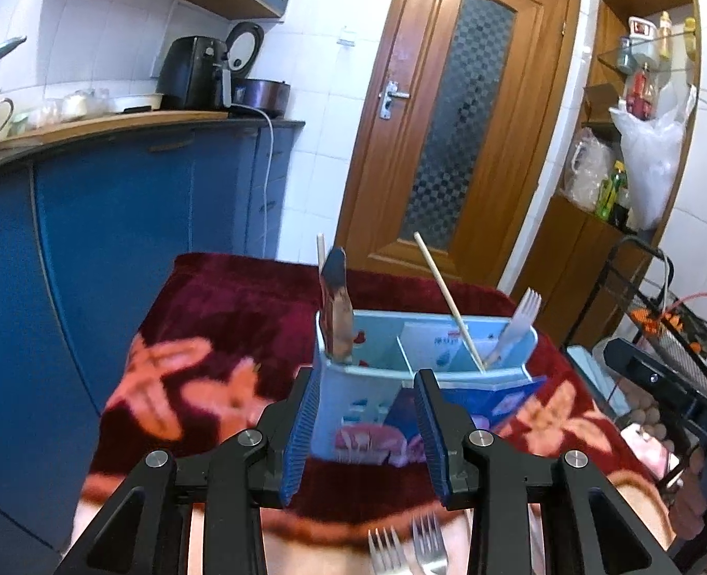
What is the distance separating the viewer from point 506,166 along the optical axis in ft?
4.18

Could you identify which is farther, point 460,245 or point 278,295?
point 460,245

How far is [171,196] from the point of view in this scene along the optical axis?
678 millimetres

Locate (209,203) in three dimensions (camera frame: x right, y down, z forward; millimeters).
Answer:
(-434, -253, 877)

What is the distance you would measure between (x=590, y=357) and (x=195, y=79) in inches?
52.76

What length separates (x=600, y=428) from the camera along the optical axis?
0.954 feet

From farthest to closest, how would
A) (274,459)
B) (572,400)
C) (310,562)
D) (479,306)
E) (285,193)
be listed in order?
1. (285,193)
2. (479,306)
3. (572,400)
4. (310,562)
5. (274,459)

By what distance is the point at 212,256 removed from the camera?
1.533 ft

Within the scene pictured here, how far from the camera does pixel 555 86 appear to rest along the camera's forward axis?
1038 mm

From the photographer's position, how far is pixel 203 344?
1.016 ft

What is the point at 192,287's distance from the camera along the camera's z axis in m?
0.39

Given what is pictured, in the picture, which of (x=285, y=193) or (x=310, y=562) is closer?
(x=310, y=562)

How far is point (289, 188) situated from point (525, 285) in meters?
1.20

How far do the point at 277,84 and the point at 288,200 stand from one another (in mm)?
595

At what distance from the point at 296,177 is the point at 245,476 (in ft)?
5.09

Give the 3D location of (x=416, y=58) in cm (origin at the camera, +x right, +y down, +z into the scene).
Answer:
(25.7, -99.6, 111.4)

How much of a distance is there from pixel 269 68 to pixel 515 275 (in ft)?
5.16

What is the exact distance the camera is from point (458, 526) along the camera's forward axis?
18.7cm

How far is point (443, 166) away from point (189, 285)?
1.25 meters

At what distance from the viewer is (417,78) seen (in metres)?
1.16

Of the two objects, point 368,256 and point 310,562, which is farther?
point 368,256

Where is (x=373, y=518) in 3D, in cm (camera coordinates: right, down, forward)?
(1.2, 16.8, 19.0)

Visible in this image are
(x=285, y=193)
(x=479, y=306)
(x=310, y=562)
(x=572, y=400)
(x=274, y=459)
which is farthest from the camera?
(x=285, y=193)
